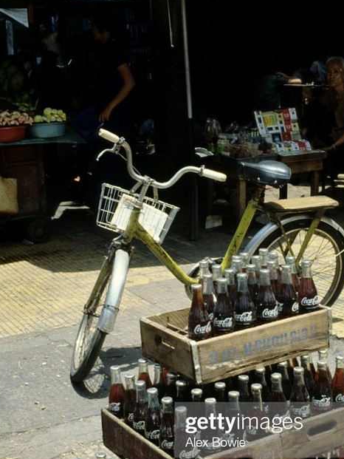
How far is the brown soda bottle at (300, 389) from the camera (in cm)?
361.1
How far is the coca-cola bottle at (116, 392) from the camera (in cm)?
373.4
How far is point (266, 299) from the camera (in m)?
3.83
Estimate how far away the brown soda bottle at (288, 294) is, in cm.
395.5
